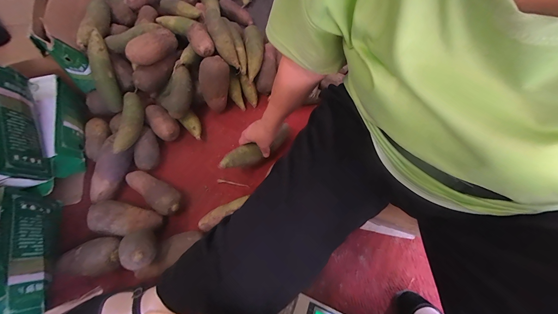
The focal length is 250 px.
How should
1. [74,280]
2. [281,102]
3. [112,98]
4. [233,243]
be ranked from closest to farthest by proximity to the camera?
[233,243]
[281,102]
[74,280]
[112,98]

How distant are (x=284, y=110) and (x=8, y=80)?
2.096ft

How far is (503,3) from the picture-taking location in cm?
13.7

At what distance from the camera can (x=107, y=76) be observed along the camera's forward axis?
2.319 feet

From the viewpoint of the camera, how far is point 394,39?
0.20 m

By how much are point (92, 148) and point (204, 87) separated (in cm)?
36.2

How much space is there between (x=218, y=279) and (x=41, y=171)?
612 millimetres

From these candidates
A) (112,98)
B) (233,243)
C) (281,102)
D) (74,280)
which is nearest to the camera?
(233,243)

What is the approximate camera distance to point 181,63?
76.8 centimetres

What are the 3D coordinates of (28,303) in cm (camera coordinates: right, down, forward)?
(-47.1, 27.4, 47.0)

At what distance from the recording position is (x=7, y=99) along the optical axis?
1.816ft

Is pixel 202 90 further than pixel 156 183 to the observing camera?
Yes

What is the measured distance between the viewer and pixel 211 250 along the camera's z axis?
25.6 centimetres

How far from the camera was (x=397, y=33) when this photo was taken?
19.3 cm

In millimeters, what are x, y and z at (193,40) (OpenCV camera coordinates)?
(-252, -343, 732)

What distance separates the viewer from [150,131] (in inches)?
29.48

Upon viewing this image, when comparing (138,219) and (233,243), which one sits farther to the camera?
(138,219)

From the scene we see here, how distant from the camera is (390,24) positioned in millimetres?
199

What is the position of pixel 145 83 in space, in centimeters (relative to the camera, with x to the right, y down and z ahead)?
(-40.1, -22.0, 74.6)

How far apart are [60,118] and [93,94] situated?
12.4cm

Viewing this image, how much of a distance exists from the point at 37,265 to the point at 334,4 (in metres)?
0.71

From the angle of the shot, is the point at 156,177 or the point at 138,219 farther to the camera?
the point at 156,177

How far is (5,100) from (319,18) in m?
0.71
